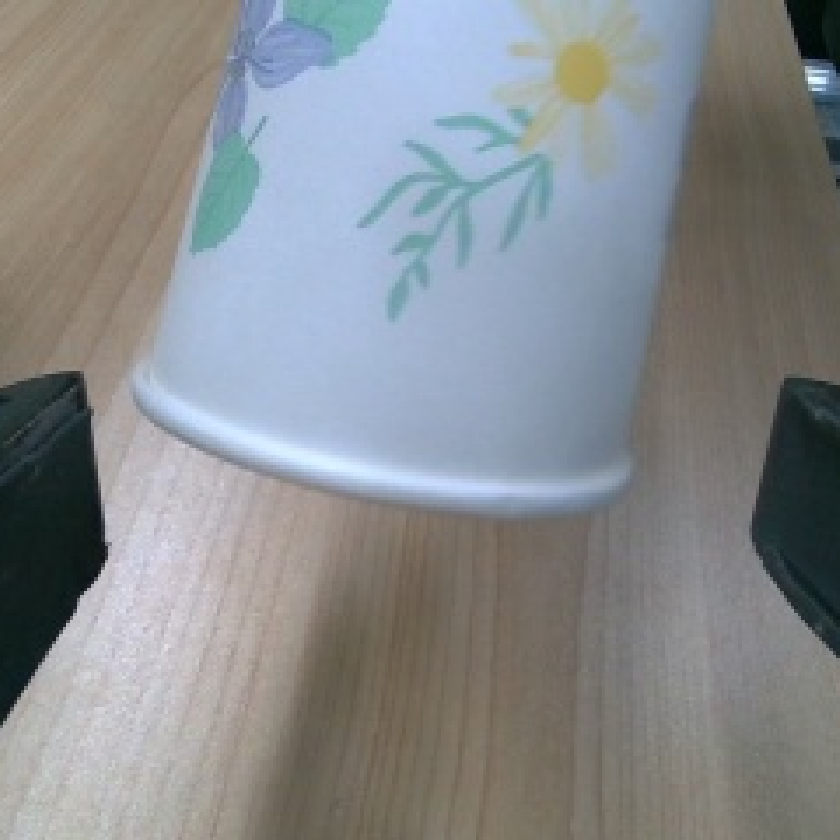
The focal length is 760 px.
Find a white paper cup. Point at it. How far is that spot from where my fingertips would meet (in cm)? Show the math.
Where the fingertips would meet: at (449, 433), depth ≈ 11.2 cm
White paper cup: at (439, 264), depth ≈ 8.4 cm
Ahead = object depth - fingertip depth = 8.4 - 11.2 = -2.8 cm
Right of the fingertips ≈ -0.3 cm
Down from the fingertips ≈ -1.9 cm
Distance = √(ahead² + right² + down²) = √((-2.8)² + (-0.3)² + (-1.9)²) = 3.4 cm
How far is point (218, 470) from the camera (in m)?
0.185
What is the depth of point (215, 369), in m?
0.092
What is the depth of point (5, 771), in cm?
14.4
